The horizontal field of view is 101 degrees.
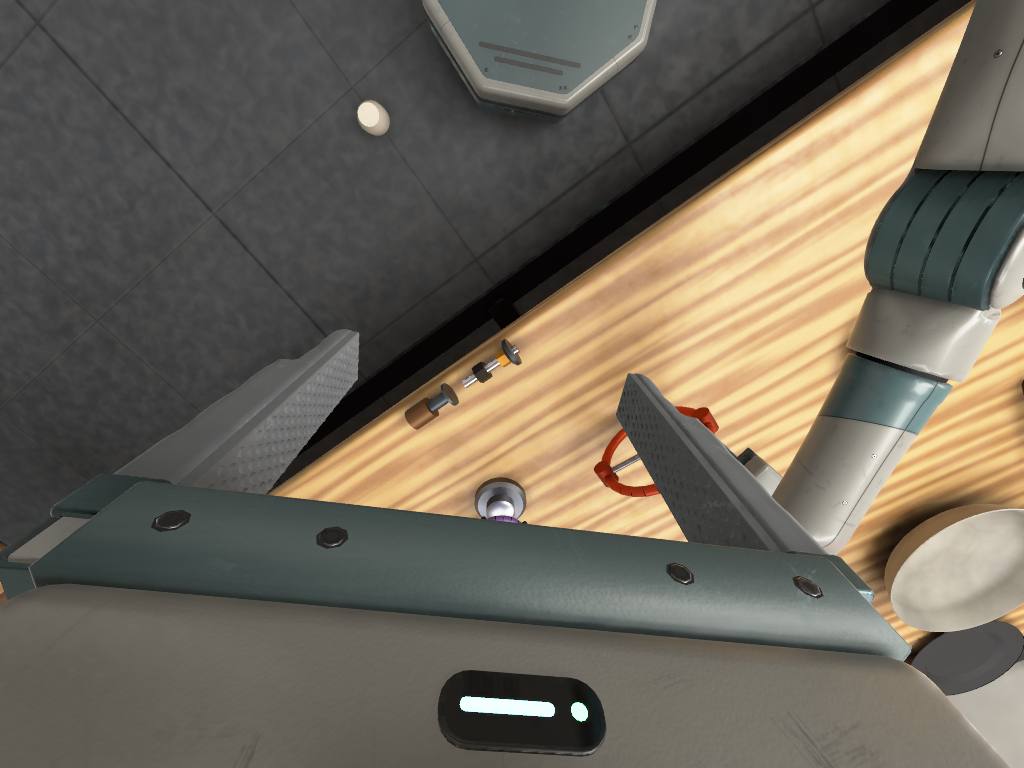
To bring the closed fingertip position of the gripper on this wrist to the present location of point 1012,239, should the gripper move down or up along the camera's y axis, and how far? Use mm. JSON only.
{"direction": "up", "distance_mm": 94}

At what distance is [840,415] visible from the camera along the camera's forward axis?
400 mm

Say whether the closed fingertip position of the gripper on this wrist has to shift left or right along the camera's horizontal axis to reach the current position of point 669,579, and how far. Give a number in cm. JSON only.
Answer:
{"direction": "right", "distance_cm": 3.5}

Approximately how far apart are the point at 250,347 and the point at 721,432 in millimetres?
1548

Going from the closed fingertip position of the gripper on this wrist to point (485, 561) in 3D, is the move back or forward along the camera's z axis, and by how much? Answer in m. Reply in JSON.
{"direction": "back", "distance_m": 0.139}

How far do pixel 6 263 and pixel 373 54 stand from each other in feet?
4.575

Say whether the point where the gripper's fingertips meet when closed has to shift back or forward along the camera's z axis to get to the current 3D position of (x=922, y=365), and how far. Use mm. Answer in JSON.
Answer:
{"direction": "forward", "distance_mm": 143}

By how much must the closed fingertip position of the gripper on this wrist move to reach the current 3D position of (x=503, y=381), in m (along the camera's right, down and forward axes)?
(-0.006, 0.000, 0.556)

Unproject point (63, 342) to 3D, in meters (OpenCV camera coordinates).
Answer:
(-1.591, -0.147, 1.513)

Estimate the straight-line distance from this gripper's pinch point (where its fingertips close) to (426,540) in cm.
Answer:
14.1

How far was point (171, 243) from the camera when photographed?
1.400 m

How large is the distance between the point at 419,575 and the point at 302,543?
0.019 meters

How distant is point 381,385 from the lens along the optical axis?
138.7 centimetres

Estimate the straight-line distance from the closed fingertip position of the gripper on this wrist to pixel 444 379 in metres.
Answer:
0.564

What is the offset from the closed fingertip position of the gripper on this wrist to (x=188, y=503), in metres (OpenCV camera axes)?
(-0.044, 0.024, -0.139)

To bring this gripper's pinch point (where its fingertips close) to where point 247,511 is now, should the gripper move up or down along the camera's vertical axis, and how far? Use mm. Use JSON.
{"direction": "down", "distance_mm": 25}

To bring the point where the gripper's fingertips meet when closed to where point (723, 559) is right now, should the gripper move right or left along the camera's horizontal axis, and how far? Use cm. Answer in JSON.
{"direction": "right", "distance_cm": 4.8}

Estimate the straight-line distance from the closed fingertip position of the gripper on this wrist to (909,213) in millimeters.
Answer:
361

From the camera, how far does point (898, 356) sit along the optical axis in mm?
359

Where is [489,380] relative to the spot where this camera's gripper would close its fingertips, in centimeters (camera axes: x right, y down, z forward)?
(-3.1, -0.2, 55.4)
